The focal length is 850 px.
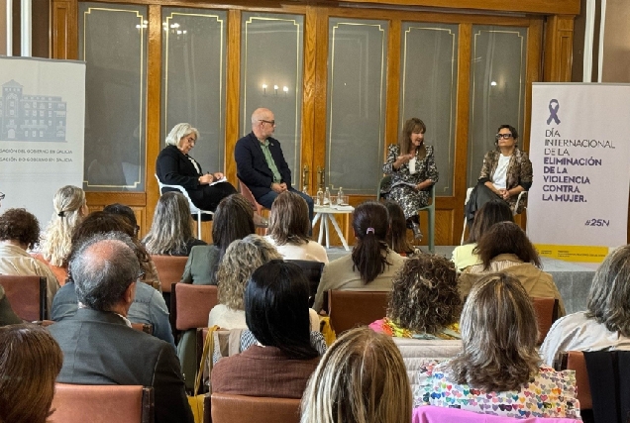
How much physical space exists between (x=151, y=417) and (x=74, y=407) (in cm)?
18

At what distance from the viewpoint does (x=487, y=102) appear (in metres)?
8.75

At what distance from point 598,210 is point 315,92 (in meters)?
2.92

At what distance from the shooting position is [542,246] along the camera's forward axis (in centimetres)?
791

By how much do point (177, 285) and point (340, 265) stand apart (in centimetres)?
77

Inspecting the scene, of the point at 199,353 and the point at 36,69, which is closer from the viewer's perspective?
the point at 199,353

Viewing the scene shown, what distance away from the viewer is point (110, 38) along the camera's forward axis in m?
7.95

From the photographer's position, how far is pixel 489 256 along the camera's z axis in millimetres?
3871

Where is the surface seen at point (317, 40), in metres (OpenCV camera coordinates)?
(0.02, -1.69, 8.31)

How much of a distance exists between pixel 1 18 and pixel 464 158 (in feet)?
15.2

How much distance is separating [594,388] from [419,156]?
5.45 meters

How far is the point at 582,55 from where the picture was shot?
8.64 meters

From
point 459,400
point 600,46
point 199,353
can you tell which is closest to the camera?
point 459,400

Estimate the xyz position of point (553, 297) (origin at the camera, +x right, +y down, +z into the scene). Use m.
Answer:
(1.07, 0.39, 3.81)

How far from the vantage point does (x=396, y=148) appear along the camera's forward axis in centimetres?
785

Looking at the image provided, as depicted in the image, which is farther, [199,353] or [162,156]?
[162,156]

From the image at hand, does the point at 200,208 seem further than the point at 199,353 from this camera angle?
Yes

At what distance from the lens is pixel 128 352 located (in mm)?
2148

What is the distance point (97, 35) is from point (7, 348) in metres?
6.92

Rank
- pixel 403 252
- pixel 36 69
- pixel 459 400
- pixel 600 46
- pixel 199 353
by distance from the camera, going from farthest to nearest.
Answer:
pixel 600 46 → pixel 36 69 → pixel 403 252 → pixel 199 353 → pixel 459 400

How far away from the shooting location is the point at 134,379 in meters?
2.14

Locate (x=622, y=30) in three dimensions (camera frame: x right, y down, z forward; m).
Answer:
(3.09, -1.82, 8.49)

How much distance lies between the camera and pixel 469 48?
862 cm
